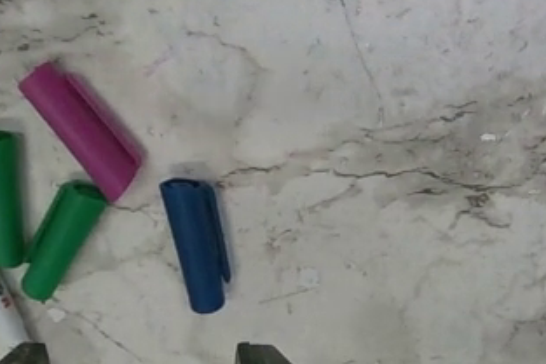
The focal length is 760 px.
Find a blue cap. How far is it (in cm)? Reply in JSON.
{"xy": [191, 199], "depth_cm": 21.3}
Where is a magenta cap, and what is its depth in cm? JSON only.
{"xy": [67, 103], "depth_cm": 20.6}
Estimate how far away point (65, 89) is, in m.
0.206
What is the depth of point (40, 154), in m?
0.223
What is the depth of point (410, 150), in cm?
20.6
